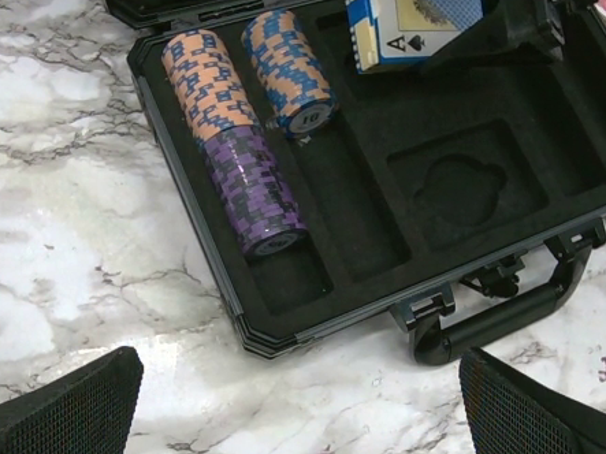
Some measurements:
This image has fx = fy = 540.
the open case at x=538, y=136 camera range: 0.38 m
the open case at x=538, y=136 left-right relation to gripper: right
